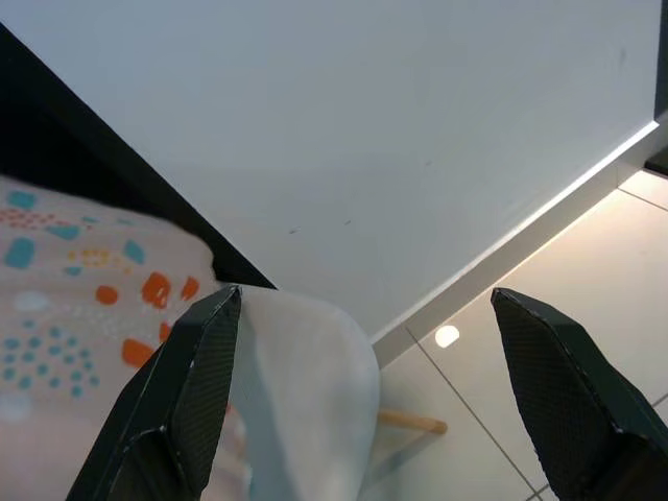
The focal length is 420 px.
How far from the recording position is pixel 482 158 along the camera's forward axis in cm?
79.4

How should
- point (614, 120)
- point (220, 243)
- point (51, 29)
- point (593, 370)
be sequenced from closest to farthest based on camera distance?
point (593, 370) → point (51, 29) → point (220, 243) → point (614, 120)

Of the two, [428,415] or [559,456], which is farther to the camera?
[428,415]

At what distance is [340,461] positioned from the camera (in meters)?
0.41

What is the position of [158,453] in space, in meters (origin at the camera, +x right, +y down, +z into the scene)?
(-0.029, 0.034, 0.067)

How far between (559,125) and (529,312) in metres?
0.89

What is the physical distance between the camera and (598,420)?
7.0 centimetres

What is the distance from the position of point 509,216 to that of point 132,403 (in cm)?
94.0

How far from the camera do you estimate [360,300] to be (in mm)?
842

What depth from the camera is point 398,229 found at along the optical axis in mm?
793

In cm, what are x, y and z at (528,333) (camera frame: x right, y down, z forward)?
(4.3, 2.0, 9.3)

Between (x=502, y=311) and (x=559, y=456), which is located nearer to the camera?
(x=559, y=456)

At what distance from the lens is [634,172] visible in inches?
38.40

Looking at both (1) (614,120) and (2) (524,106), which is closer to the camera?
(2) (524,106)

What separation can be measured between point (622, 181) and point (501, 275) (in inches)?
14.33

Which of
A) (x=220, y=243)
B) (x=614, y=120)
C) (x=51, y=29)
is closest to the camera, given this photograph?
(x=51, y=29)

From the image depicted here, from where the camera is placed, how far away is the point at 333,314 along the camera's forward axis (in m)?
0.53

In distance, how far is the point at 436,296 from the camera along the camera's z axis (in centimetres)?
91.3

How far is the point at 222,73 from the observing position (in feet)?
1.71

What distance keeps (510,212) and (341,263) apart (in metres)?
0.41

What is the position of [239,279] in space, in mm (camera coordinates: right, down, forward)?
(-160, 60, 684)

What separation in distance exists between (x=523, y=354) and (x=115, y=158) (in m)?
0.54
